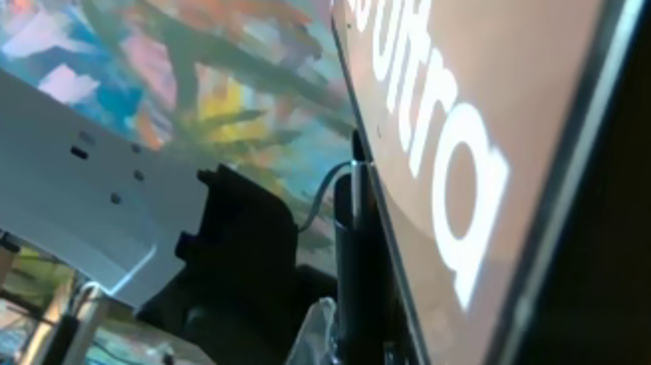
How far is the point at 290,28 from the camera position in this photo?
1017mm

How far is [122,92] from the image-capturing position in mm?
1271

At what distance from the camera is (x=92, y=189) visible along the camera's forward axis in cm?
30.0

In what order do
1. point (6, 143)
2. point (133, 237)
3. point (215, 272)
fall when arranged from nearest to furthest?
point (6, 143) < point (133, 237) < point (215, 272)

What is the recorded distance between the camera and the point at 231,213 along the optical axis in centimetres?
34.5

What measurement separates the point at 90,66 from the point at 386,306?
4.092 feet

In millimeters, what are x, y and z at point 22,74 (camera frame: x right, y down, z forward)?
(-603, -217, 1289)

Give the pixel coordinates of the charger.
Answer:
(354, 280)

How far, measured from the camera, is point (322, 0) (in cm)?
95.2

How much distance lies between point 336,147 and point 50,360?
0.76m

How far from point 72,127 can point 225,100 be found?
921 millimetres

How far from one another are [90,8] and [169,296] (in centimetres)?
90.7

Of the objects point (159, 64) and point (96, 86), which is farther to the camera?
point (96, 86)

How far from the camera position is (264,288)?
34.9 centimetres

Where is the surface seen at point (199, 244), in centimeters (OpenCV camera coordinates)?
(-6.3, 3.0, 32.9)

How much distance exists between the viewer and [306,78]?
110.7cm

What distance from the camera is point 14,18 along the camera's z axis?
3.782ft

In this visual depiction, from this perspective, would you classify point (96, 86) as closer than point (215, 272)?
No
